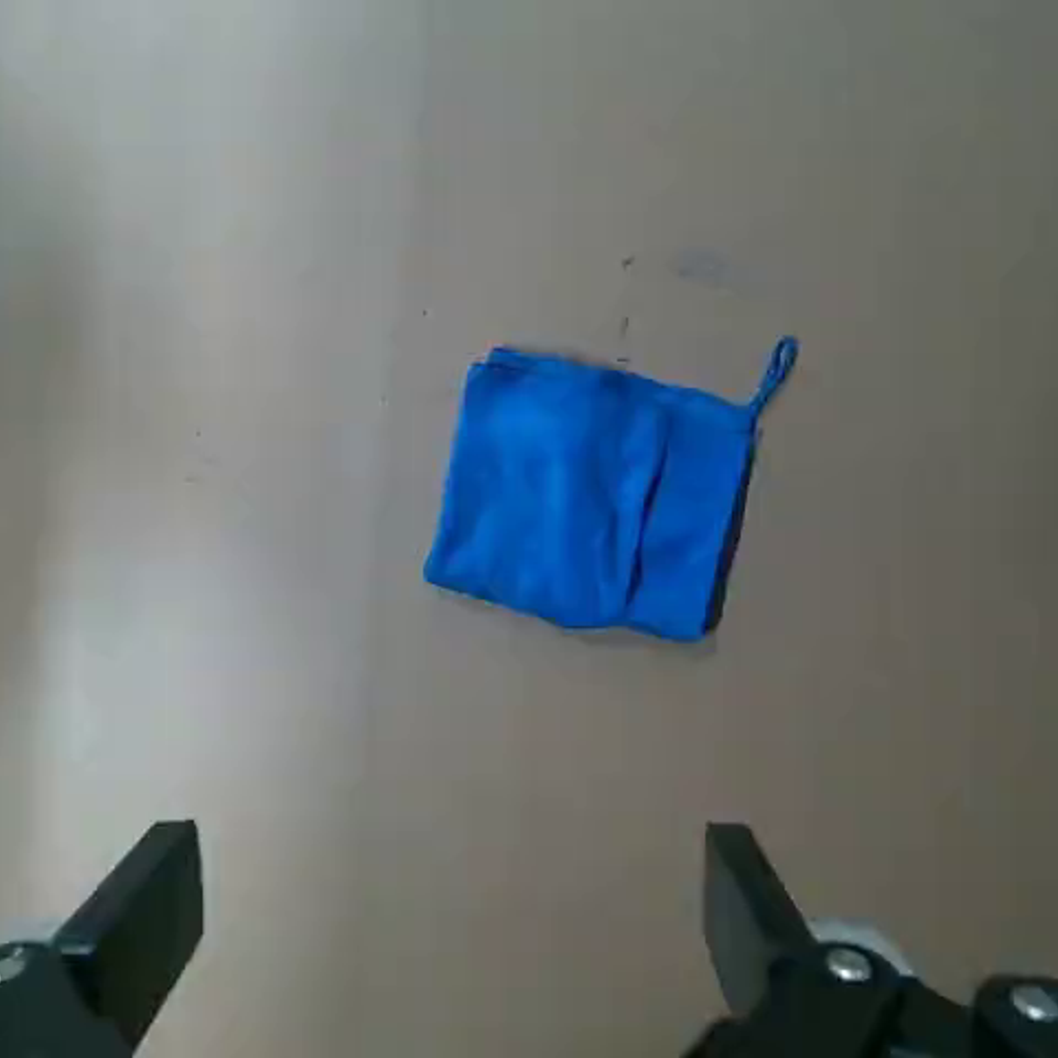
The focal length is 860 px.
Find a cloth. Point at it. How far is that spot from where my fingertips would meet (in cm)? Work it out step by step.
Where the fingertips would meet: pixel (458, 831), depth ≈ 15.6 cm
Cloth: pixel (598, 494), depth ≈ 49.5 cm
Ahead = object depth - fingertip depth = 49.5 - 15.6 = 33.9 cm
Right of the fingertips ≈ 6.2 cm
Down from the fingertips ≈ -7.7 cm
Total distance = √(ahead² + right² + down²) = √(33.9² + 6.2² + (-7.7)²) = 35.3 cm
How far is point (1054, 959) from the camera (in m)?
0.52
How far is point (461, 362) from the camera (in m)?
0.50
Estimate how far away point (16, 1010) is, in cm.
8.7
